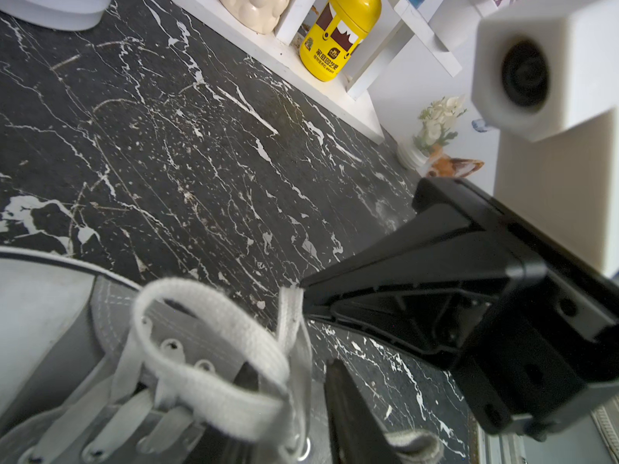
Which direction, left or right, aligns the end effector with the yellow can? Right.
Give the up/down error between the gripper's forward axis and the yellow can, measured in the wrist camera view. Up 16.2 centimetres.
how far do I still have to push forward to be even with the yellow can 36.8 centimetres.
